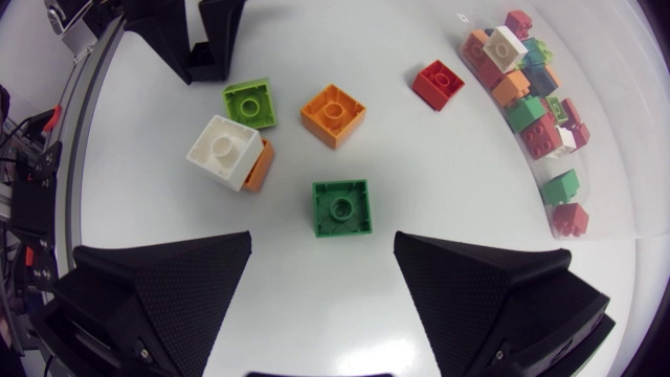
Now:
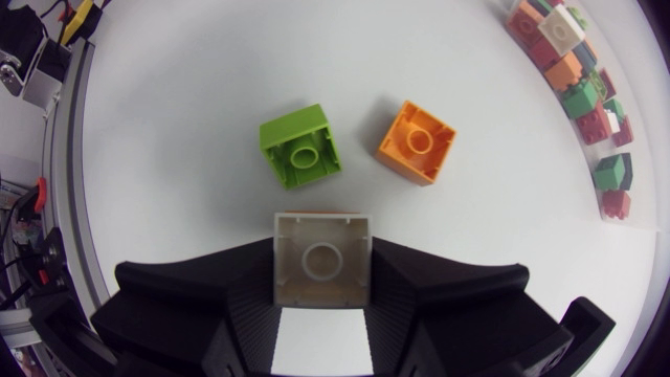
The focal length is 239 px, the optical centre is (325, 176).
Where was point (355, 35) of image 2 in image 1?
[318, 45]
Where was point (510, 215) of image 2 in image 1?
[423, 194]
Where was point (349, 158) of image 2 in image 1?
[284, 122]
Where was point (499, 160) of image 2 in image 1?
[417, 146]
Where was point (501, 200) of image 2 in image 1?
[414, 179]
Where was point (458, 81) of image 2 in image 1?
[390, 84]
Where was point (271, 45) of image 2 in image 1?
[258, 45]
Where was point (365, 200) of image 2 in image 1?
[288, 152]
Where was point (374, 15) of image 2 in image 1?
[338, 33]
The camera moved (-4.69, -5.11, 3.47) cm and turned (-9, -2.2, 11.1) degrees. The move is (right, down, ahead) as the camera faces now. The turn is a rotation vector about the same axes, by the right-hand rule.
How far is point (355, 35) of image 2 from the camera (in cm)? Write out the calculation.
Same point in image 1: (318, 45)
Lens distortion: too large to triangulate
Depth ≈ 14.4 cm
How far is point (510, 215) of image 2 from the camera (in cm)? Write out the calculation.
Same point in image 1: (423, 194)
Lens distortion: too large to triangulate
Depth ≈ 12.0 cm
